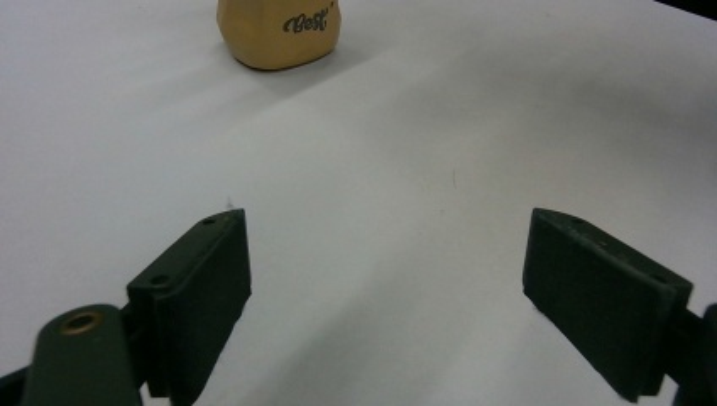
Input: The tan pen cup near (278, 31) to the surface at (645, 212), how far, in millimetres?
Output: 244mm
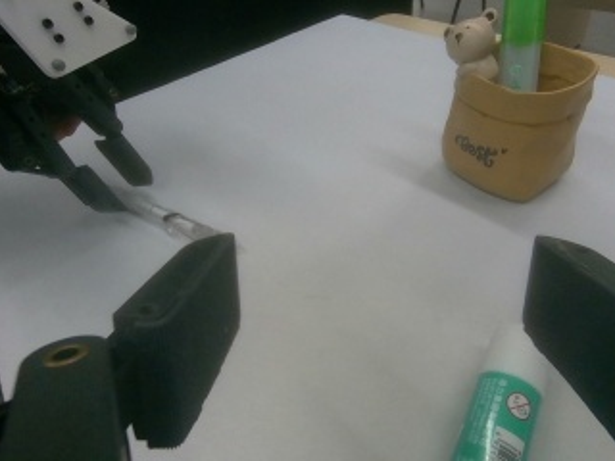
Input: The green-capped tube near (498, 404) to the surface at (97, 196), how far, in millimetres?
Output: 271mm
